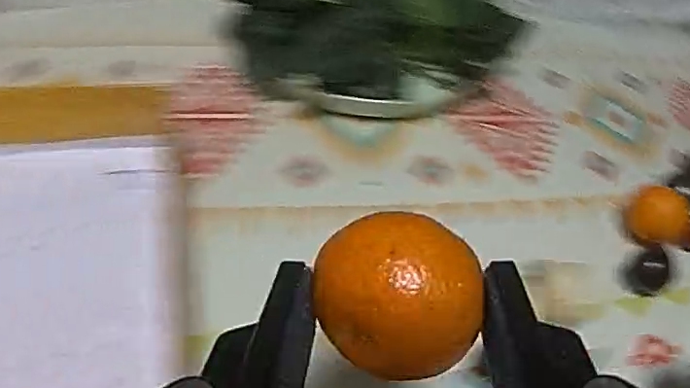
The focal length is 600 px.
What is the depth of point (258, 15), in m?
0.365
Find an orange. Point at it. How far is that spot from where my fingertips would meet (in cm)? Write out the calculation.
Where the fingertips would meet: pixel (398, 279), depth ≈ 13.1 cm
Orange: pixel (396, 282), depth ≈ 11.0 cm
Ahead = object depth − fingertip depth = 11.0 − 13.1 = -2.1 cm
Right of the fingertips ≈ 0.0 cm
Down from the fingertips ≈ -0.5 cm
Distance = √(ahead² + right² + down²) = √((-2.1)² + 0.0² + (-0.5)²) = 2.2 cm
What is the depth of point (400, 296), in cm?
10.9
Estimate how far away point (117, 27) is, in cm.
38.8
